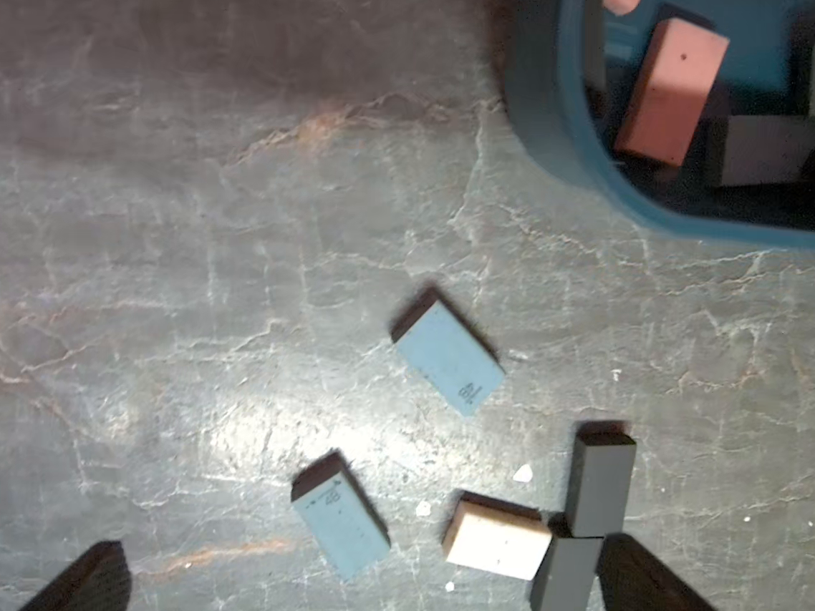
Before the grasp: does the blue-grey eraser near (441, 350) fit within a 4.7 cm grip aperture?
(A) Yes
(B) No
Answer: A
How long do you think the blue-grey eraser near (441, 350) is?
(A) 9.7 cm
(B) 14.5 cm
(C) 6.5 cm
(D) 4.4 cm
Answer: D
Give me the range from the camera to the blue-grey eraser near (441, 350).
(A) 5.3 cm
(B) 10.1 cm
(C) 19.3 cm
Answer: C
